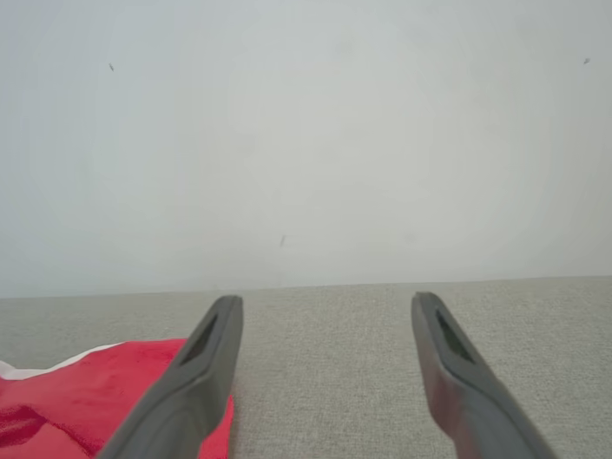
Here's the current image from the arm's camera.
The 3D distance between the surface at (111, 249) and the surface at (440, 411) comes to 26.5 in.
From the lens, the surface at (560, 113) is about 19.7 in away.
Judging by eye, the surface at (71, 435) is 9.1 in from the camera.
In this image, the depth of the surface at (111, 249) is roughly 26.5 in.
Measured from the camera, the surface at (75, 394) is 10.3 in away.
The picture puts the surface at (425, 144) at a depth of 21.3 in.
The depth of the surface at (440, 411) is 3.2 in.
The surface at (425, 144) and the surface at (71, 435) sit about 18.6 in from each other.
